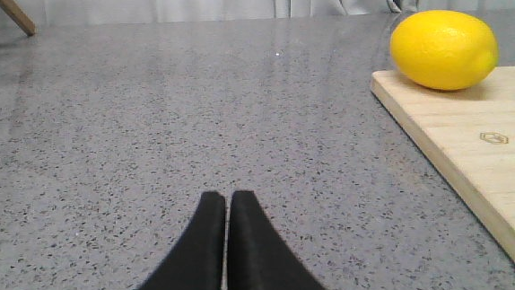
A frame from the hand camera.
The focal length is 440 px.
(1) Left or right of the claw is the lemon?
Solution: right
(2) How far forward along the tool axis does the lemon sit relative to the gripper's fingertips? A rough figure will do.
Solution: approximately 23 centimetres
